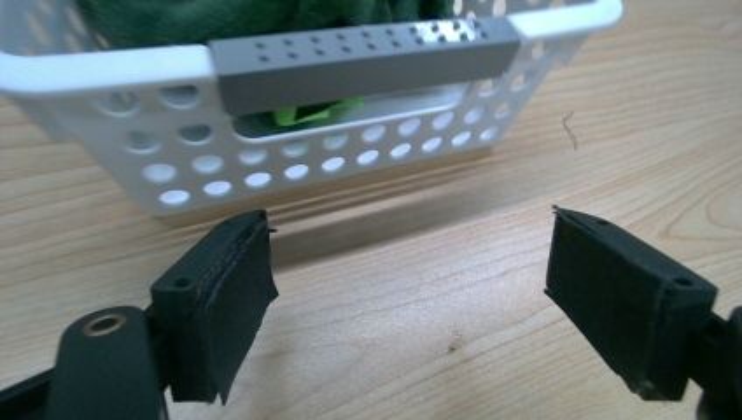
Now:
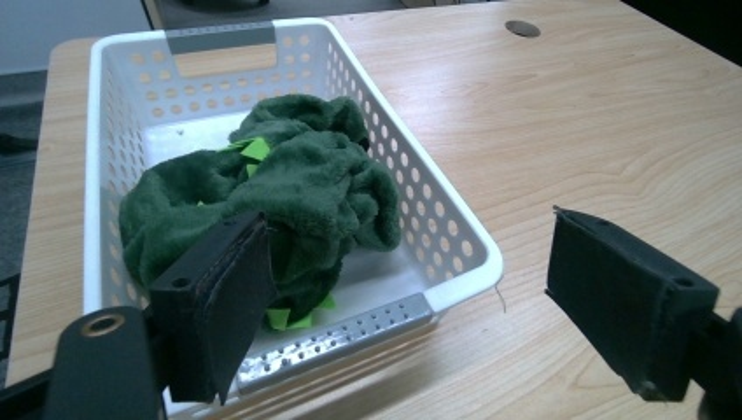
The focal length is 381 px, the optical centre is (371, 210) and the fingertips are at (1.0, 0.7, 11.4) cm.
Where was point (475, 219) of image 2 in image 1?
out of view
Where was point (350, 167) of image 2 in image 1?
out of view
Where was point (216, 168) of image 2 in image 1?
out of view
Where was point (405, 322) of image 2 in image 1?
[483, 44]
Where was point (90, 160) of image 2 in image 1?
out of view
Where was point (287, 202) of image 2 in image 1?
out of view
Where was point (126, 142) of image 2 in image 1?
out of view
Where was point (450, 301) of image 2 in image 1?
[550, 35]
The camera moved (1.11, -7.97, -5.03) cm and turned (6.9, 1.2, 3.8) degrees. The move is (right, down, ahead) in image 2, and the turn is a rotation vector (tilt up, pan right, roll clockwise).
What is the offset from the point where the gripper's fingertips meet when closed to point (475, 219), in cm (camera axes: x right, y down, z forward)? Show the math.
In image 1: out of view, so can't triangulate
Depth by eye ~ 19.2 cm
Right of the camera = (x - centre x) * depth / focal length = (475 - 371) * 19.2 / 381 = 5.2 cm
Down from the camera = (y - centre y) * depth / focal length = (219 - 210) * 19.2 / 381 = 0.5 cm
From the fingertips = (right, down, depth) - fingertips = (5.2, 0.5, 19.2) - (1.0, 0.7, 11.4) = (4.2, -0.2, 7.8) cm
Between the fingers? no
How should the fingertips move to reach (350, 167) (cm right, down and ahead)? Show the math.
In image 1: out of view, so can't triangulate
Depth by eye ~ 20.5 cm
Right of the camera = (x - centre x) * depth / focal length = (350 - 371) * 20.5 / 381 = -1.1 cm
Down from the camera = (y - centre y) * depth / focal length = (167 - 210) * 20.5 / 381 = -2.3 cm
From the fingertips = (right, down, depth) - fingertips = (-1.1, -2.3, 20.5) - (1.0, 0.7, 11.4) = (-2.1, -3.0, 9.1) cm
Between the fingers? no
